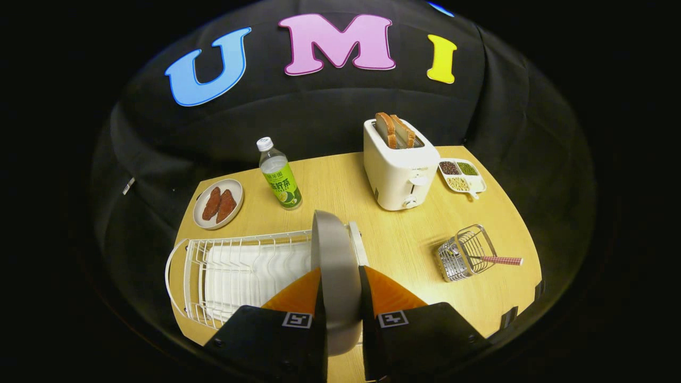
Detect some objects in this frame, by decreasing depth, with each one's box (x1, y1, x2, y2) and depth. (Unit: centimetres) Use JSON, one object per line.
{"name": "white round plate", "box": [193, 179, 244, 230], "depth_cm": 47.3}
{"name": "white divided dish", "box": [438, 158, 487, 199], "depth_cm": 43.5}
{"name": "brown meat piece", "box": [217, 189, 237, 223], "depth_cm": 42.9}
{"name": "brown meat piece", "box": [202, 187, 221, 220], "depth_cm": 42.4}
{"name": "bread slice", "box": [390, 114, 416, 148], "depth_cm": 32.6}
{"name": "green labeled bottle", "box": [256, 137, 302, 210], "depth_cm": 32.1}
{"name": "white toaster", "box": [363, 119, 441, 211], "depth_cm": 31.8}
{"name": "bread slice", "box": [375, 112, 397, 149], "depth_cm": 31.6}
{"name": "white dish rack", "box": [165, 221, 368, 329], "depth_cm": 29.5}

